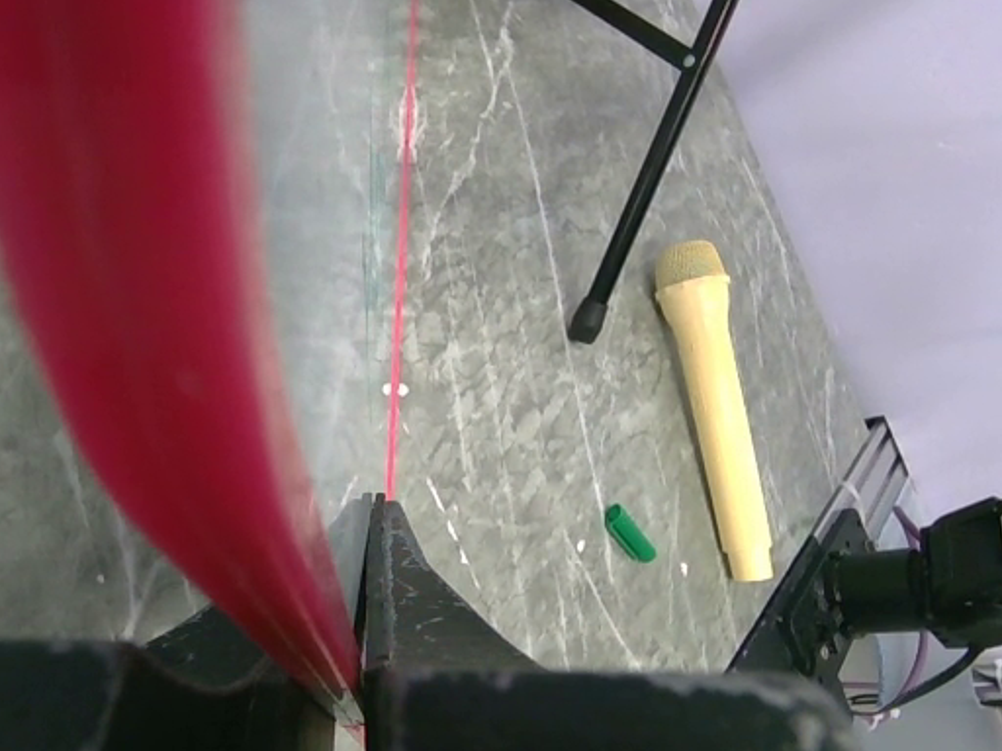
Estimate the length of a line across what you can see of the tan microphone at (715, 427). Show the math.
True size ~ 23.1 cm
Edges: (685, 242), (740, 580)
Size in pixels = sqrt((740 - 685)**2 + (580 - 242)**2) = 342 px
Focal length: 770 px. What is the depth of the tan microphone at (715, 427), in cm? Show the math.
Depth = focal length * true size / size in pixels = 770 * 23.1 / 342 = 52.0 cm
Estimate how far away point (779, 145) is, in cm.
77.3
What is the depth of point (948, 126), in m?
0.686
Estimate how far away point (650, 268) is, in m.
0.552
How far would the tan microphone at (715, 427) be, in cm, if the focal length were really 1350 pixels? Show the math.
Depth = focal length * true size / size in pixels = 1350 * 23.1 / 342 = 91.2 cm
